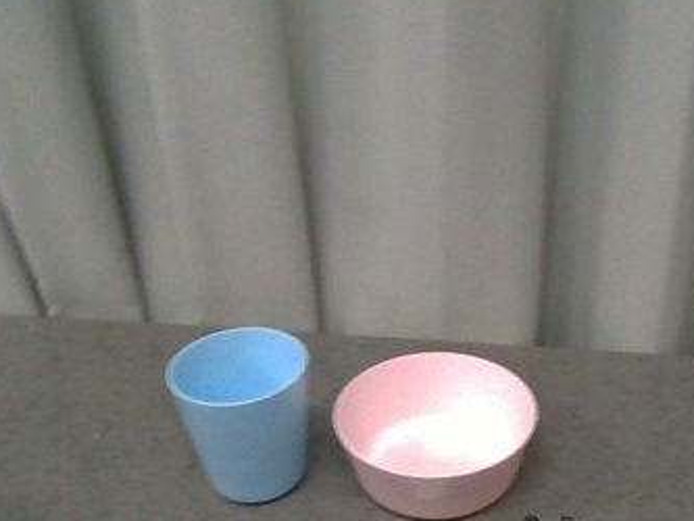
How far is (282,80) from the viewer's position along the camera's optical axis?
0.57 metres

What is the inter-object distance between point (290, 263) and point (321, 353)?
0.234 feet

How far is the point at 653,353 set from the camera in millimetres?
607

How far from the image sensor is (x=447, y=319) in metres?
0.63

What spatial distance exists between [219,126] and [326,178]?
0.268 ft

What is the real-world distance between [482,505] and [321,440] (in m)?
0.12

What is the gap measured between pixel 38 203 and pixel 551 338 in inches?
15.63

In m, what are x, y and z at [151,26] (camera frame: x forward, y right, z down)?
(0.556, -0.120, -0.144)

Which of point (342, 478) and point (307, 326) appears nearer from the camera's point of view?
point (342, 478)

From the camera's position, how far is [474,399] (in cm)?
52.7

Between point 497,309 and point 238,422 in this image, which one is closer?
point 238,422

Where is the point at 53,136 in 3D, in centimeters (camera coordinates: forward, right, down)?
(61.5, -20.0, -8.3)

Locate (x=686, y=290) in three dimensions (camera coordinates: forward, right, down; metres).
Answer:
(0.596, 0.254, 0.022)

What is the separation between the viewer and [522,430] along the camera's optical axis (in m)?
0.48

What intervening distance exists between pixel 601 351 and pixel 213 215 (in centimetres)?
30.7

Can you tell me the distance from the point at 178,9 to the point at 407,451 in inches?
12.16

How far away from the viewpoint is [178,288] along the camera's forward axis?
0.68m

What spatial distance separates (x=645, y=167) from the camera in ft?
1.80

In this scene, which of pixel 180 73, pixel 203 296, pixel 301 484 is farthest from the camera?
pixel 203 296

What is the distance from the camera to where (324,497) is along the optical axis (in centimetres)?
49.2

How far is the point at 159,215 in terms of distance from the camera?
0.66 meters

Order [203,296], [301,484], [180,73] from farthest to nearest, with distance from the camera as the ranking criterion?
1. [203,296]
2. [180,73]
3. [301,484]

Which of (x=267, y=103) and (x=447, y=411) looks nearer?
(x=447, y=411)
